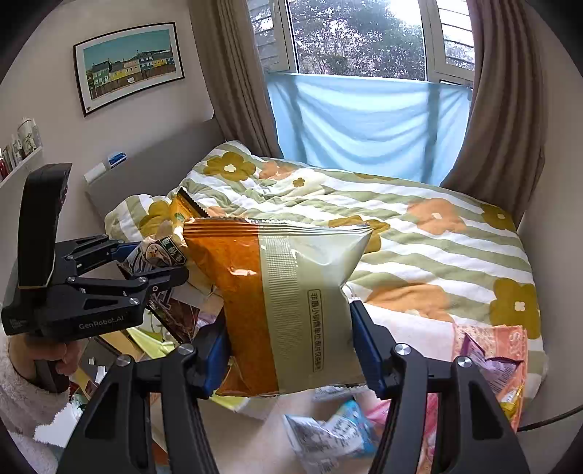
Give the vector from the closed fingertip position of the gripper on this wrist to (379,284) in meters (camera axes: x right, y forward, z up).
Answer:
(0.262, 0.498, -0.069)

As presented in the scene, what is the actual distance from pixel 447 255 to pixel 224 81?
1632 millimetres

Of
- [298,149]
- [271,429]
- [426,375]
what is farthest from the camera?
[298,149]

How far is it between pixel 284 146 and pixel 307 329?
1.71 metres

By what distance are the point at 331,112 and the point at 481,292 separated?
1.32m

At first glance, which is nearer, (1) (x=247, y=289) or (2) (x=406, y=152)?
(1) (x=247, y=289)

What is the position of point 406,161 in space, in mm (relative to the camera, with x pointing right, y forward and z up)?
(746, 1238, 566)

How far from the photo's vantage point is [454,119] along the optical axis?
2.915 ft

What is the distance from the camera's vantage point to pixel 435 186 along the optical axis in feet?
3.19

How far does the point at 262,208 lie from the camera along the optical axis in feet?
3.52

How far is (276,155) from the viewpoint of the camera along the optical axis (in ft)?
5.09

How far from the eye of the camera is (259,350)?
9.0 cm

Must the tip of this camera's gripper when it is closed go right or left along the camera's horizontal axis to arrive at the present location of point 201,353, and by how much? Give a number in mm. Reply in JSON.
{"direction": "left", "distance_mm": 35}

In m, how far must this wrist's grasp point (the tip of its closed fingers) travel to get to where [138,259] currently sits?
0.15

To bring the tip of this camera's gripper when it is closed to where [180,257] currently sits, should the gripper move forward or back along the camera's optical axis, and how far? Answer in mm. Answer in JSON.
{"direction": "forward", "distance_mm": 50}

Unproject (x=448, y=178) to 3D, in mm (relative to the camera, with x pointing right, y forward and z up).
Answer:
(889, 991, 398)

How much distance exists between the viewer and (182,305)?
18.6cm

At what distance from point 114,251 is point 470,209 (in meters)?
1.26

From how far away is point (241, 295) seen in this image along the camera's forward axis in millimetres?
89

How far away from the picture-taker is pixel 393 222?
846 millimetres

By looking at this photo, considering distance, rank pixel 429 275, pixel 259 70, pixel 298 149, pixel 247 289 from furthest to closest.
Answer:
pixel 298 149, pixel 259 70, pixel 429 275, pixel 247 289

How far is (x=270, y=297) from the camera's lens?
8.9cm

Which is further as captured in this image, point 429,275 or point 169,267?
point 429,275

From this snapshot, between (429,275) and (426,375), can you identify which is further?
(429,275)

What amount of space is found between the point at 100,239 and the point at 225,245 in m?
0.18

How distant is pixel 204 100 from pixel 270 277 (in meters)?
1.76

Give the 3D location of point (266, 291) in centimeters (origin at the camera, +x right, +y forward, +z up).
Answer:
(-1.0, 8.9, -1.7)
